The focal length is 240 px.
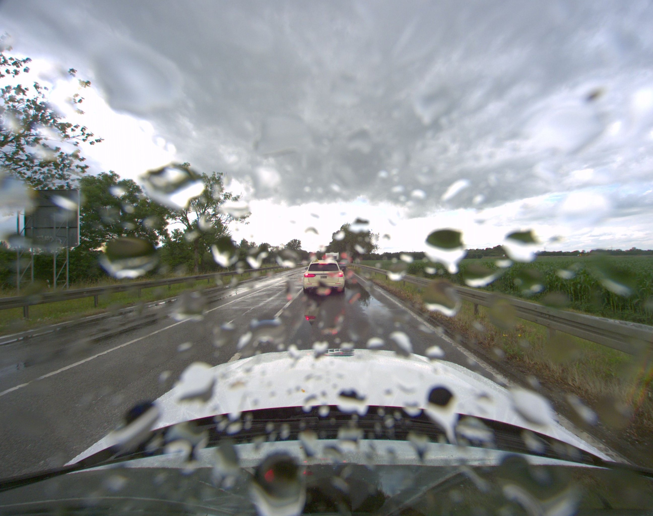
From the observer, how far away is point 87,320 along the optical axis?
6.95 meters

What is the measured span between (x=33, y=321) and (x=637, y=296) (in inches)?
757

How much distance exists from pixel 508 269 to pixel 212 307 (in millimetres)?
17339

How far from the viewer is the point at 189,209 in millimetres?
22375

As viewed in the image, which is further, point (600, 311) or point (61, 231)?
point (61, 231)

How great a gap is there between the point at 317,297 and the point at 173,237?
161ft

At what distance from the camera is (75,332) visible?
790 centimetres

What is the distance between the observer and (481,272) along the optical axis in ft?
58.2

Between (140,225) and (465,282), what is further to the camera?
(140,225)

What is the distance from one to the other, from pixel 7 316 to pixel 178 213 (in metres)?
15.9

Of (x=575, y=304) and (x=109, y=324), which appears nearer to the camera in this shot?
(x=109, y=324)

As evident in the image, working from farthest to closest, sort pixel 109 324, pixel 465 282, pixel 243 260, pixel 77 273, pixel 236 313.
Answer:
pixel 243 260 > pixel 77 273 > pixel 465 282 > pixel 109 324 > pixel 236 313

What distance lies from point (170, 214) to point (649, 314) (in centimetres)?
2898

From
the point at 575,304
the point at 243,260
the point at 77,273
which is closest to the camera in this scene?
the point at 575,304

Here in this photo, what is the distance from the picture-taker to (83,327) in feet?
26.9

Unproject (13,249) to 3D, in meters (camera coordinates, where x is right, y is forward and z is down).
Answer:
(-27.66, 21.31, -0.64)

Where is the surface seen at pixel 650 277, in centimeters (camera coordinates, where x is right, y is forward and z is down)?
(1157, 886, 75)

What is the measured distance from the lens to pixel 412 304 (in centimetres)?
775

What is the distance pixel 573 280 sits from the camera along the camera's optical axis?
10.9 m

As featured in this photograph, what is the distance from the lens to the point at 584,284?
34.2 feet

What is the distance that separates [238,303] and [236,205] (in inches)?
718

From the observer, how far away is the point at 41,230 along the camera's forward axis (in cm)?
1161

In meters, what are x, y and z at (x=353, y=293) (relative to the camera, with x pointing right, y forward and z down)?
(0.96, 10.32, 1.54)
